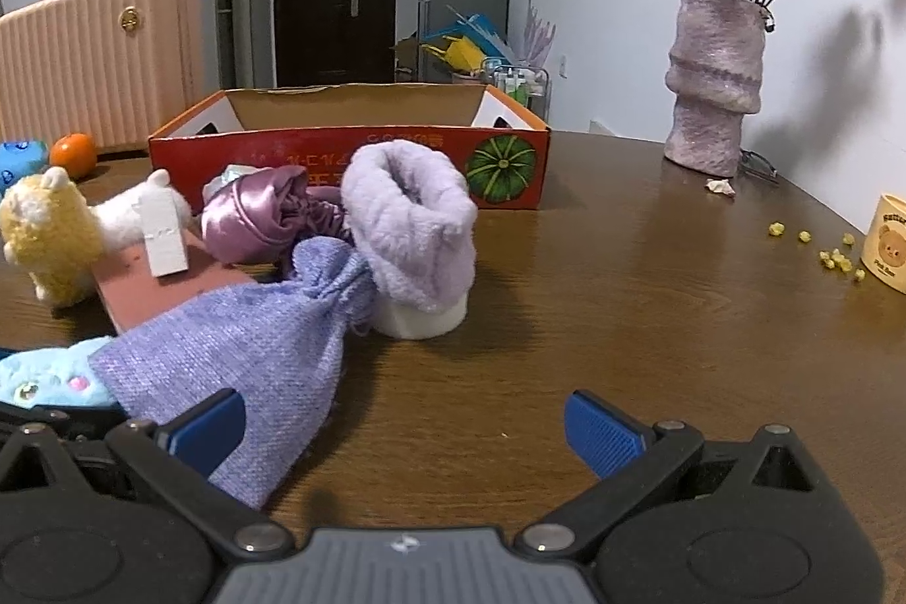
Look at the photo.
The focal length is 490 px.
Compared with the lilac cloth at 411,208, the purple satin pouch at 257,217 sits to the left in the photo.
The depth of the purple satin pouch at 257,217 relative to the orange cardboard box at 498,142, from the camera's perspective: closer.
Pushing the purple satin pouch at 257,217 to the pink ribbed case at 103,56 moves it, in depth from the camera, farther
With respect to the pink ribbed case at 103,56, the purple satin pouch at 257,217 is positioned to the right in the frame.
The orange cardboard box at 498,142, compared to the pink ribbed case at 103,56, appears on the right side in the image.
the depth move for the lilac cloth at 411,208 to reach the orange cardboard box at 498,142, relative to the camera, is farther
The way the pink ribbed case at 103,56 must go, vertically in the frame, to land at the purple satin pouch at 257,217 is down.
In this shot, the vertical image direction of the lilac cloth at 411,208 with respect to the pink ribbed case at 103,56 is down.
